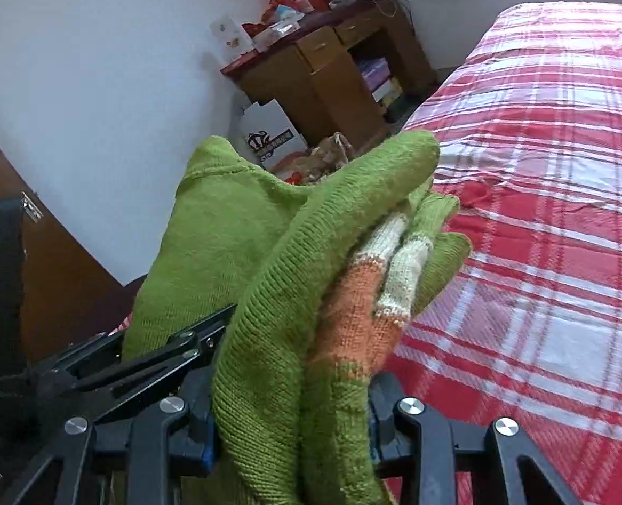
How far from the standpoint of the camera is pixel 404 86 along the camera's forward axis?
6.007ft

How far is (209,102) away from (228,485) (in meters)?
1.808

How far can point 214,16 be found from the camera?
146.7 cm

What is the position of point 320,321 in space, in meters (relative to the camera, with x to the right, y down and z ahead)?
(0.003, 0.019, 0.091)

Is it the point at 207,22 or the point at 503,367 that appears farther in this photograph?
the point at 207,22

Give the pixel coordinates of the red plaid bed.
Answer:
(578, 221)

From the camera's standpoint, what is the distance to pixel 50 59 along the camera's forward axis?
0.967 meters

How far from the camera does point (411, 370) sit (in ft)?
0.584

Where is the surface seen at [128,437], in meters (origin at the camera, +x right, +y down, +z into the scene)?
(-0.044, 0.046, 0.062)

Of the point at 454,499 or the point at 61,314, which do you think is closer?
the point at 454,499

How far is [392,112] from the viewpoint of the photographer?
1.764 m

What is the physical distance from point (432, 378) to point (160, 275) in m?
0.162

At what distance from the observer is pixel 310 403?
0.263ft

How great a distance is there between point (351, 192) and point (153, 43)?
180.0 cm

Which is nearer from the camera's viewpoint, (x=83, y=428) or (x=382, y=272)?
(x=83, y=428)

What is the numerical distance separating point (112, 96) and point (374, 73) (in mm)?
1379

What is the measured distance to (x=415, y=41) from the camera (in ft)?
5.733

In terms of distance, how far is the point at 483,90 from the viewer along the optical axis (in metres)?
0.382
